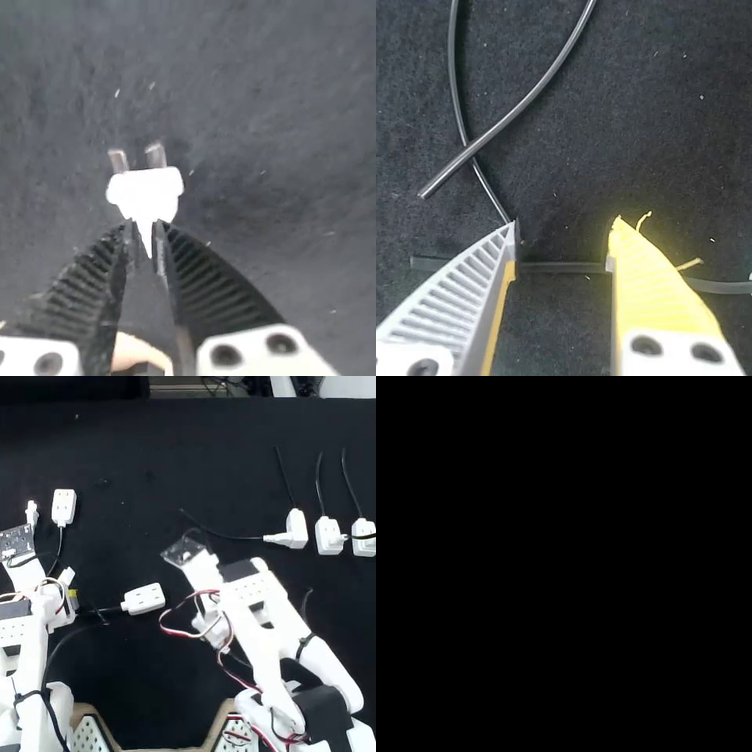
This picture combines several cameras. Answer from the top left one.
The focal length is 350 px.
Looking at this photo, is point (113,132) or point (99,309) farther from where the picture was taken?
point (113,132)
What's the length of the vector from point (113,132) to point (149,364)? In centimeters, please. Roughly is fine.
13 centimetres
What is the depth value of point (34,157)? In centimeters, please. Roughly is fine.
12 centimetres
